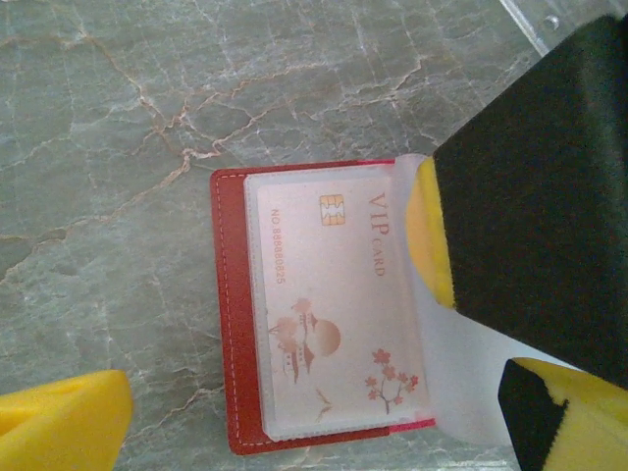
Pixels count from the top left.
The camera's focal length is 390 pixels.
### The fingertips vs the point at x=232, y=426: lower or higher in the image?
higher

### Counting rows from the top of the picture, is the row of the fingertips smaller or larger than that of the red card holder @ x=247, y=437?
smaller

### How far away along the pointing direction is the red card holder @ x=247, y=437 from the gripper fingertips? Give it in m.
0.022

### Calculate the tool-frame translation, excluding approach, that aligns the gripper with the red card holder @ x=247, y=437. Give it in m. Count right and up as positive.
[-0.023, -0.051]

